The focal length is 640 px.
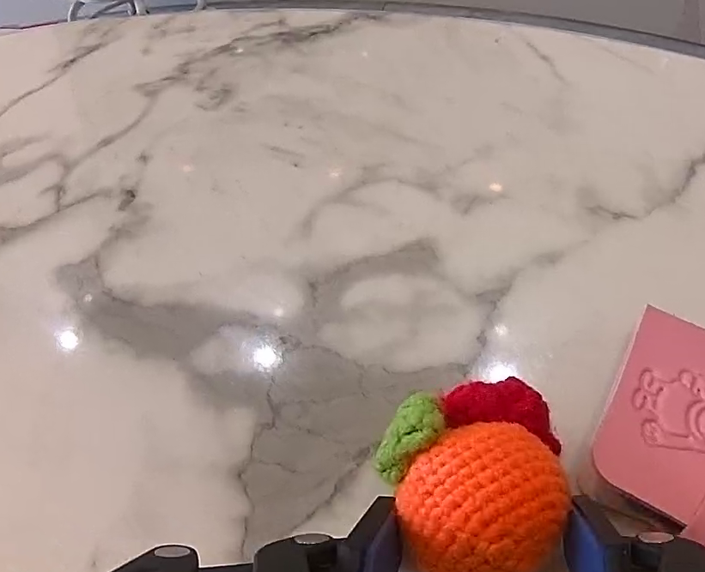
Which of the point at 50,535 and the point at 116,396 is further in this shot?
the point at 116,396

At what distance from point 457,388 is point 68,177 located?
0.718 feet

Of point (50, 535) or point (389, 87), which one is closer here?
point (50, 535)

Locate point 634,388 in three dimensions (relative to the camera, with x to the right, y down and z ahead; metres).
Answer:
(0.078, 0.028, 0.164)

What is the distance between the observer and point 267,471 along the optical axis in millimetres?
178

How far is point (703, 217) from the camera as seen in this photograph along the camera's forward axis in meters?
0.241

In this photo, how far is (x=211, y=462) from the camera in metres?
0.180

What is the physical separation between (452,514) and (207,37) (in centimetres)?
32.9

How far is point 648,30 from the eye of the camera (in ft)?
4.015

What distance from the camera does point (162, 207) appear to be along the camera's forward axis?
0.847 ft

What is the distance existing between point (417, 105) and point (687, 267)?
0.146m

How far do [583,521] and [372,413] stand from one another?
0.083 meters

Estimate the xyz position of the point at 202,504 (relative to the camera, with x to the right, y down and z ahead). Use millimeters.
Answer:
(-45, 60, 172)

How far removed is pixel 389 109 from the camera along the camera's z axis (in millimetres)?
297

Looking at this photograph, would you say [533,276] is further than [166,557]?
Yes

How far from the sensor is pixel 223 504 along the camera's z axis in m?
0.172

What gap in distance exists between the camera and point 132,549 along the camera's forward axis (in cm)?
16.3

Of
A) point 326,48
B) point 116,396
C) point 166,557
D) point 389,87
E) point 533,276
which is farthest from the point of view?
point 326,48

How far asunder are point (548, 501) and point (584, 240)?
134 mm

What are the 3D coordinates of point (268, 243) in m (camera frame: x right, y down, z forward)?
(-0.032, -0.016, 0.239)

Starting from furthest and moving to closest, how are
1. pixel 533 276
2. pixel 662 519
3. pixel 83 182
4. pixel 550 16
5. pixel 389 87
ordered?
1. pixel 550 16
2. pixel 389 87
3. pixel 83 182
4. pixel 533 276
5. pixel 662 519

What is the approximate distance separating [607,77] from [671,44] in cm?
112.9

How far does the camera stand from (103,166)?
28.2 cm
